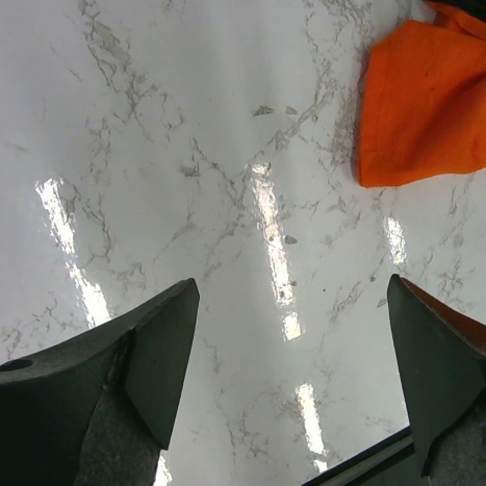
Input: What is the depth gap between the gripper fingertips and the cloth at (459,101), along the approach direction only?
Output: 195 millimetres
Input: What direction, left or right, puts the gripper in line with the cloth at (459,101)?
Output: right
